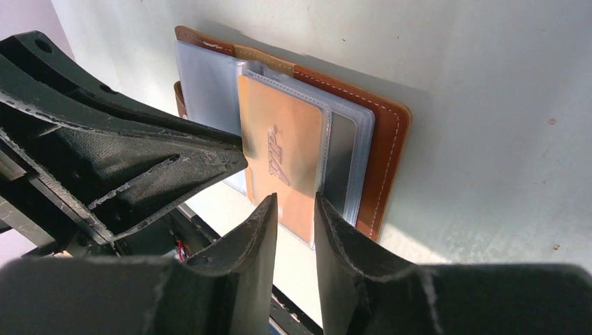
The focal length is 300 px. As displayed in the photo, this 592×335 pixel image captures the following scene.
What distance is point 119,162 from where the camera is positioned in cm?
15.3

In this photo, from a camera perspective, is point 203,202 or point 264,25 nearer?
point 264,25

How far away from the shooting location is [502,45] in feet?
0.270

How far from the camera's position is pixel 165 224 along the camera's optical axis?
38.9cm

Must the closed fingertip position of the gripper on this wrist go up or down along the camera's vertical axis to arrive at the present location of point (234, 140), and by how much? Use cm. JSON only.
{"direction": "up", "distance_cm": 3.2}

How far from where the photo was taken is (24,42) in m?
0.140

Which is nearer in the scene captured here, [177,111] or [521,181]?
[521,181]

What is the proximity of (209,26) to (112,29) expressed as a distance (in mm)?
186

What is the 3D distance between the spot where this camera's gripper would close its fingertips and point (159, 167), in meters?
0.074

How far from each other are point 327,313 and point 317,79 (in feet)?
0.297

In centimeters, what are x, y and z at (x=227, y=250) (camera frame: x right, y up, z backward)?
(-1.9, -2.2, -8.1)

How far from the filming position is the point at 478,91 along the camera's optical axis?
9.1cm

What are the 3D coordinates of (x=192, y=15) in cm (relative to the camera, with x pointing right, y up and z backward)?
(-6.6, 9.4, -18.5)

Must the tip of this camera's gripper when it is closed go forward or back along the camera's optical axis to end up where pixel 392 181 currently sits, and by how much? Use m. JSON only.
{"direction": "back", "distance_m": 0.026}

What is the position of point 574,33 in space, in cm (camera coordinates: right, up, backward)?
(6.6, 3.2, -7.2)

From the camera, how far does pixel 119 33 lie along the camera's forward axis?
0.947ft

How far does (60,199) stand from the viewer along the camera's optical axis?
0.142 m

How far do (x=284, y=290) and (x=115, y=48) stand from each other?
0.300 metres

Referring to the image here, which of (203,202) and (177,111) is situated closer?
(177,111)

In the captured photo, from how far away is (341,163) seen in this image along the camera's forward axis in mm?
128

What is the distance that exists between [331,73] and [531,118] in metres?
0.073

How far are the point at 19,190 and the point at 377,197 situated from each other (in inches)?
6.33

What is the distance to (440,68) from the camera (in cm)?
9.6

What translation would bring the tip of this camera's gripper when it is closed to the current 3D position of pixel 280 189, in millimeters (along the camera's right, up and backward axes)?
(-8, 5, -18)

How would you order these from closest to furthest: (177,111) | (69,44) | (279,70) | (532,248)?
1. (532,248)
2. (279,70)
3. (177,111)
4. (69,44)

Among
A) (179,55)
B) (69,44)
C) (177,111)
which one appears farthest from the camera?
(69,44)

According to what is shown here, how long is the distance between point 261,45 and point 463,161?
108 mm
